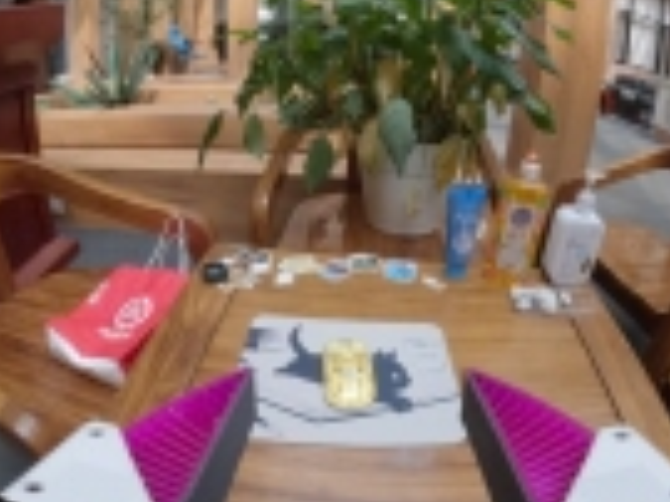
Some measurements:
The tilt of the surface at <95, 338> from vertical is 71 degrees.
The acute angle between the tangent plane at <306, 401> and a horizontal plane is 0 degrees.
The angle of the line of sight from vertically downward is 60 degrees.
